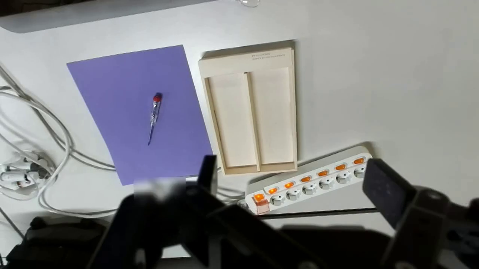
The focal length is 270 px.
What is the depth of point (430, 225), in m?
0.089
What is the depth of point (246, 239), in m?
0.082
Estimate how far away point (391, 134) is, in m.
0.622
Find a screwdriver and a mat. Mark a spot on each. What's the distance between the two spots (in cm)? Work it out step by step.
Screwdriver: at (155, 111), depth: about 62.5 cm
Mat: at (112, 82), depth: about 59.8 cm
Gap in the image plane: about 10.4 cm
Depth gap = 62.5 - 59.8 = 2.7 cm
Total distance = sqrt(gap in the image plane^2 + depth gap^2) = sqrt(10.4^2 + 2.7^2) = 10.7 cm
